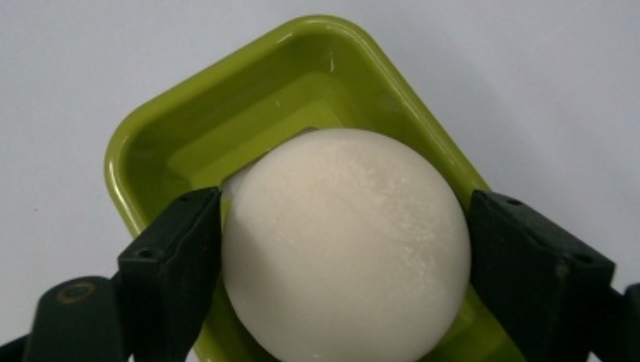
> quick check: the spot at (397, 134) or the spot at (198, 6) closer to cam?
Going with the spot at (397, 134).
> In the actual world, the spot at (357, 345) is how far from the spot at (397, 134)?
Around 6.8 cm, point to point.
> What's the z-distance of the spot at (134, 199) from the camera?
I'd estimate 10.4 cm.
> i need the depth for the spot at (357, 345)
About 7.0 cm.
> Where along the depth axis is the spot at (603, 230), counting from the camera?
Looks like 13.8 cm.
